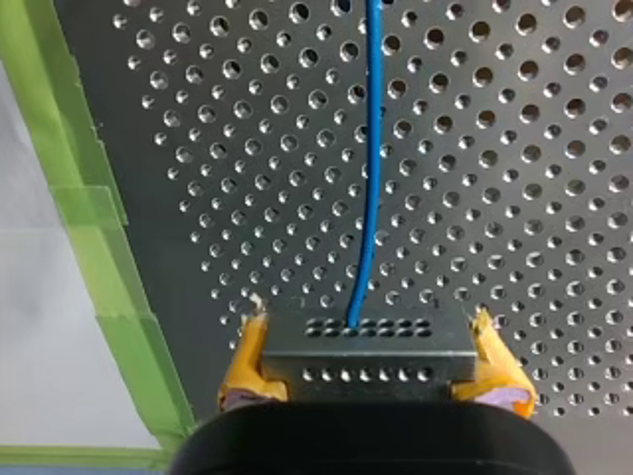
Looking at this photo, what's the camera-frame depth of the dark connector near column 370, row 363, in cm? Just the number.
11
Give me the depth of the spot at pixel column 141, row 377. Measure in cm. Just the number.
43
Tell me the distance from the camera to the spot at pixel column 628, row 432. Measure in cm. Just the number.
35
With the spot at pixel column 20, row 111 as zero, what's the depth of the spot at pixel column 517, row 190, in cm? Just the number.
-5
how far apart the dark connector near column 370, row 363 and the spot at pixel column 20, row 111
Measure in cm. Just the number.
30
